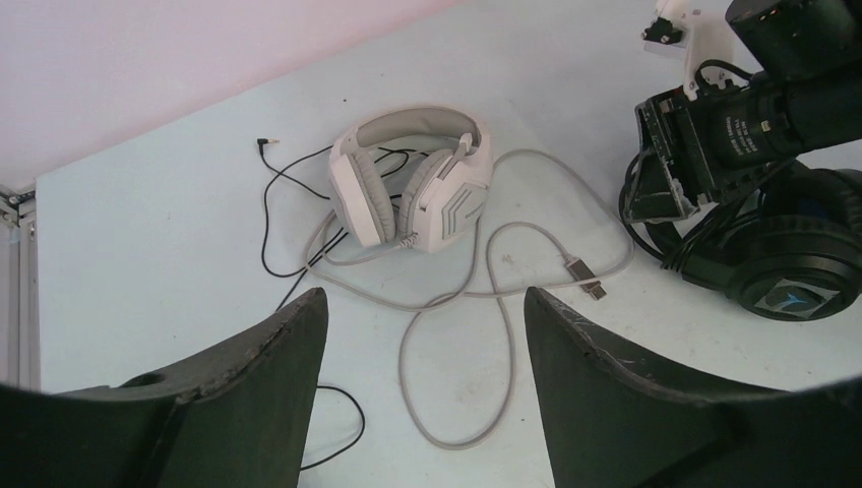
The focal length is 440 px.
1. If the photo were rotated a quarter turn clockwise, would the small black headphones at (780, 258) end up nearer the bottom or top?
Bottom
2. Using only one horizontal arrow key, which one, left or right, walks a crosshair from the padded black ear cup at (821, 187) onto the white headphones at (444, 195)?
Left
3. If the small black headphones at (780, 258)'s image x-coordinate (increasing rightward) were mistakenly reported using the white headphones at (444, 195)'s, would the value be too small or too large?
Too small
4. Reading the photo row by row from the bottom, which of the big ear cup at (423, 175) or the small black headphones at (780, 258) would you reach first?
The small black headphones
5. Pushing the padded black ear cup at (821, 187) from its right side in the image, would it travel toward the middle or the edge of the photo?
The middle
